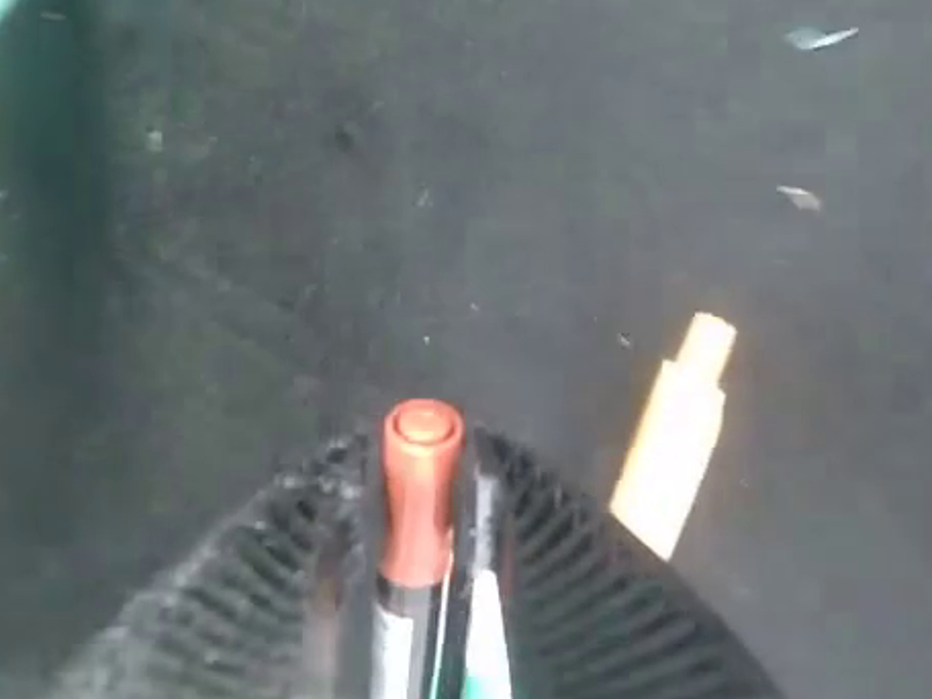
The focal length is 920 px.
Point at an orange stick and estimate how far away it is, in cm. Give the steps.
Pixel: (673, 434)
Opposite edges: (641, 419), (715, 446)
Span in pixels = √((715 - 641)² + (446 - 419)²) = 79 px
True span ≈ 1.6 cm
Depth = focal length · true span / span in pixels = 920 · 1.6 / 79 = 18.6 cm
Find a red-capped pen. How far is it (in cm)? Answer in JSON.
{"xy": [415, 534], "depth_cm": 12.8}
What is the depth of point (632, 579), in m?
0.104
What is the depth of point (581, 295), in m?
0.171
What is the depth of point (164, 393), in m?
0.172
